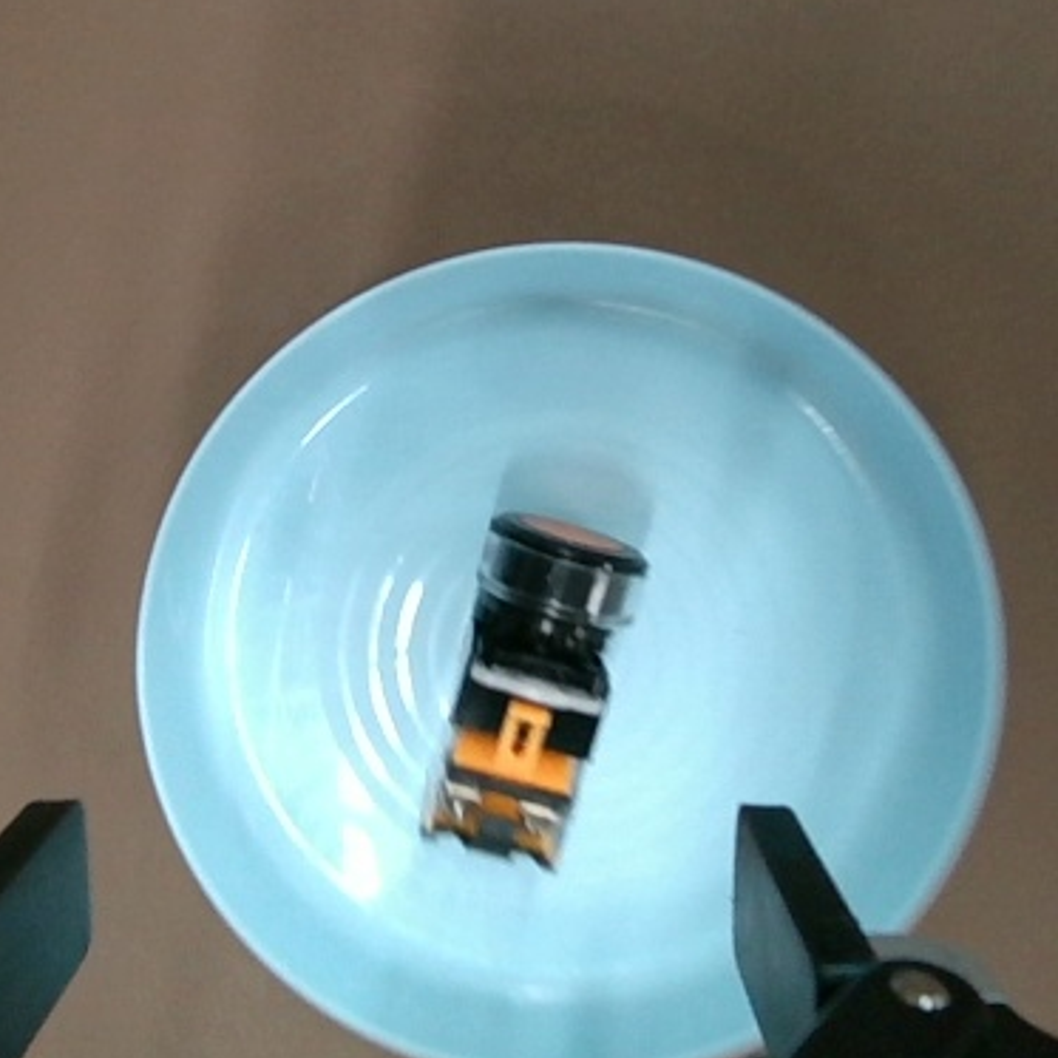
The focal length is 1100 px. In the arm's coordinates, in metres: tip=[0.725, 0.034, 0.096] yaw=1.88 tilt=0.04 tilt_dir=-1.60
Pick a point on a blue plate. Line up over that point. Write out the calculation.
Blue plate: at (639, 395)
Spot straight below the gripper: (442, 740)
Gap right in the image ~ 0.042 m
Gap up in the image ~ 0.067 m
Image right, in the arm's axes = (cos(yaw), sin(yaw)) = (cos(1.88), sin(1.88)) = (-0.304, 0.953)
Image up, in the arm's axes = (-sin(yaw), cos(yaw)) = (-0.953, -0.304)
Move = gap right * image right + gap up * image up = 0.042 * (-0.304, 0.953) + 0.067 * (-0.953, -0.304) = (-0.077, 0.020) m
Goal = tip + move = (0.725, 0.034) + (-0.077, 0.020) = (0.648, 0.054) m
Length of the move = sqrt((-0.077)**2 + 0.020**2) = 0.080 m
Lined up already (within 0.02 m)? 0.080 >= 0.02, so no
